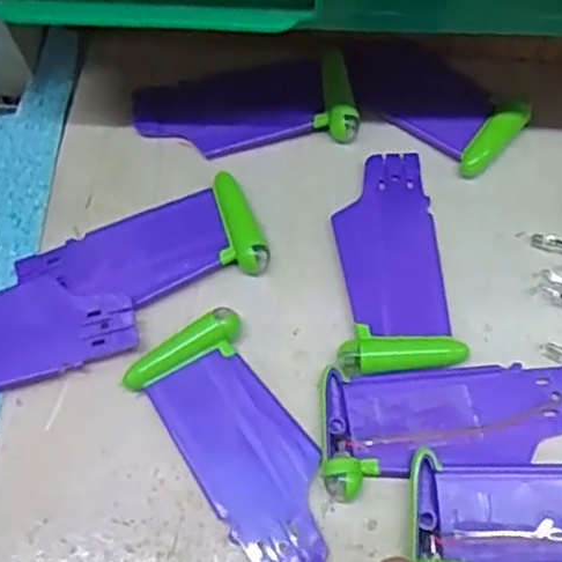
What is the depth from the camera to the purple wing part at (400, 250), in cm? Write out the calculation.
Edge pixels: (381, 154), (400, 372)
Real span across the line of sight ≈ 8.2 cm
Span in pixels = sqrt((400 - 381)^2 + (372 - 154)^2) = 219 px
Focal length ≈ 730 px
Depth = focal length * real span / span in pixels = 730 * 8.2 / 219 = 27.3 cm
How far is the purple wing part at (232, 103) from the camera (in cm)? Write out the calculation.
Edge pixels: (137, 132), (352, 87)
Real span across the line of sight ≈ 9.1 cm
Span in pixels = sqrt((352 - 137)^2 + (132 - 87)^2) = 220 px
Depth = focal length * real span / span in pixels = 730 * 9.1 / 220 = 30.2 cm
